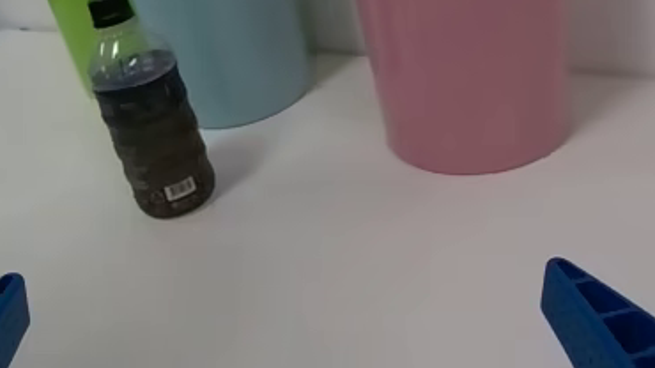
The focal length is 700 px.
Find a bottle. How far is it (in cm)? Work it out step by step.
Position in the image: (151, 119)
Edge pixels: (103, 118), (185, 89)
Apparent size = sqrt((185 - 103)**2 + (118 - 89)**2) = 87 px
Physical size ~ 6.5 cm
Depth = focal length * physical size / apparent size = 700 * 6.5 / 87 = 52.3 cm
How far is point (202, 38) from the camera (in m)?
0.64
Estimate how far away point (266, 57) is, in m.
0.66
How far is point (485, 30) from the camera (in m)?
0.46
